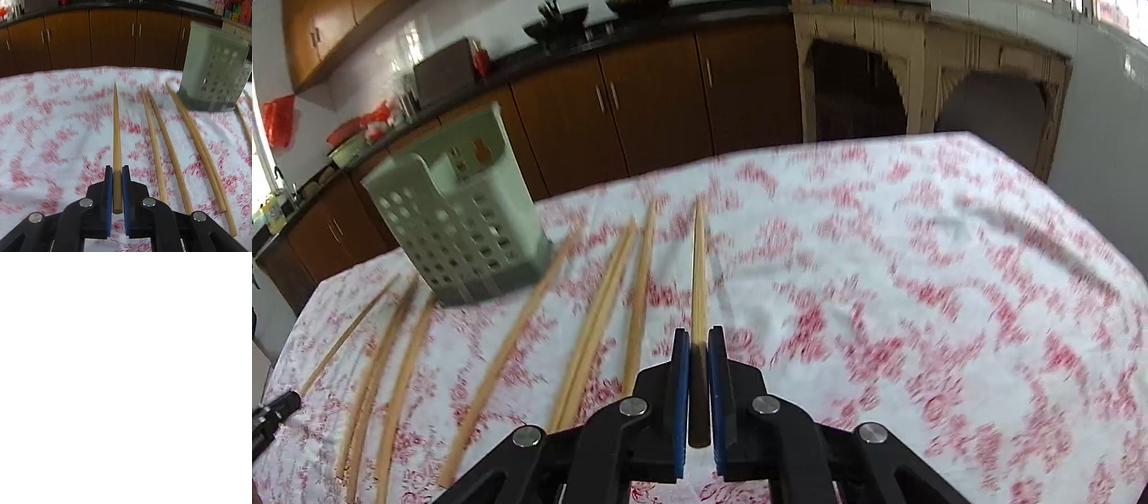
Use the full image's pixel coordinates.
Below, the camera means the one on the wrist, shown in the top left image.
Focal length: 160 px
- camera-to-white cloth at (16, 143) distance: 0.201 m.
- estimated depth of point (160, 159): 0.195 m.
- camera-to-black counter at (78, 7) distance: 0.997 m.
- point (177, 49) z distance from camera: 1.313 m.
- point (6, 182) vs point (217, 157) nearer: Point (6, 182).
